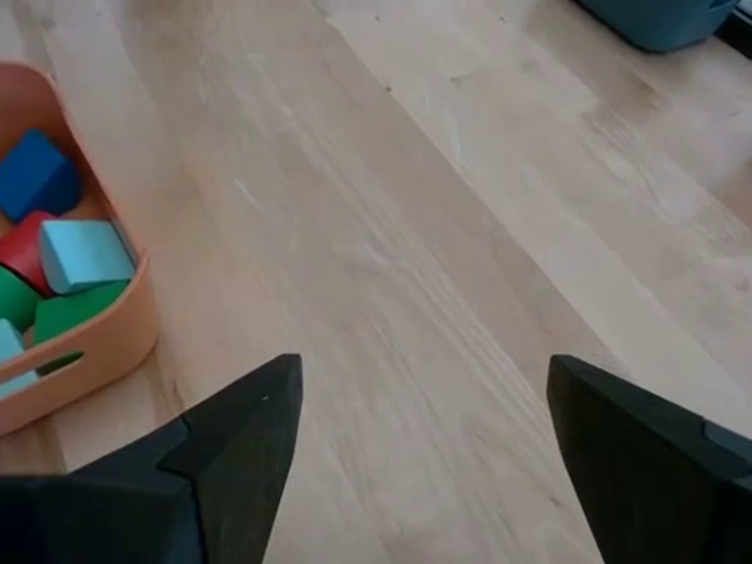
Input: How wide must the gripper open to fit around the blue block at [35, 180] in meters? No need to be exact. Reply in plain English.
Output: Close to 0.04 meters.
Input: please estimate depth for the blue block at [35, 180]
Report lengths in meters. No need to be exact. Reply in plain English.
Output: 0.24 meters.
